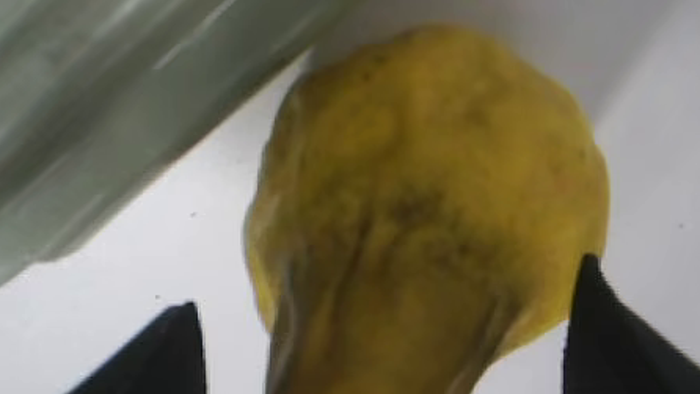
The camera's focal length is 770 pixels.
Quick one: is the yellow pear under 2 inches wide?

no

